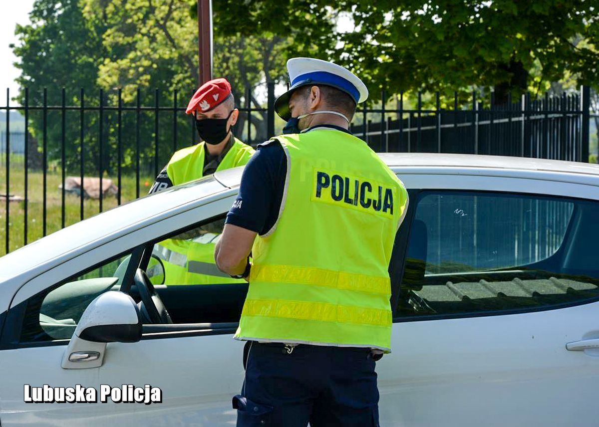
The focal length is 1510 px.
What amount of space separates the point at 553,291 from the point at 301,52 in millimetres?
19040

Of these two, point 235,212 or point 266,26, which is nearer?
point 235,212

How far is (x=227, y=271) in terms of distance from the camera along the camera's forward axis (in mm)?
4282

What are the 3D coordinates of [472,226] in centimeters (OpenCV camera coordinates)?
(61, 4, 529)

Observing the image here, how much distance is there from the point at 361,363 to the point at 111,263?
42.6 inches

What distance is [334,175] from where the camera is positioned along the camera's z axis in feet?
13.8

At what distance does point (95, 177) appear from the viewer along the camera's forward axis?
67.2 metres

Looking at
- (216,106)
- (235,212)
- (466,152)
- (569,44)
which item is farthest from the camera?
(569,44)

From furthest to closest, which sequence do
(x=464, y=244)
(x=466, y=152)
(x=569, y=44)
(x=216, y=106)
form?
1. (x=569, y=44)
2. (x=466, y=152)
3. (x=216, y=106)
4. (x=464, y=244)

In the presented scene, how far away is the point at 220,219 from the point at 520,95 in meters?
16.5

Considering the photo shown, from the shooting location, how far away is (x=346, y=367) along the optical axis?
4.20 m

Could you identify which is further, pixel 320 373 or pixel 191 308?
pixel 191 308

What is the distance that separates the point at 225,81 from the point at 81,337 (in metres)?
4.01

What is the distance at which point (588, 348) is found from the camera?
494 cm

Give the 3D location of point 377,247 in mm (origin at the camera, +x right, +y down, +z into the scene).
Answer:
(226, 98, 4365)

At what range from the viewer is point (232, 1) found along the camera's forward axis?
2224 centimetres

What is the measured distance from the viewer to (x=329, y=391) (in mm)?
4159

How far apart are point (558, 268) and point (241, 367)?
125 cm

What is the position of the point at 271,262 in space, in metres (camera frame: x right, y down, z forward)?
(-0.08, 0.14, 4.18)

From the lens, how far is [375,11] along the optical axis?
2148 centimetres

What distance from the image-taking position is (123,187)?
63481 mm

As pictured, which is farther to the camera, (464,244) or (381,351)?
(464,244)

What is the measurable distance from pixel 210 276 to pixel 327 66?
1.74 metres
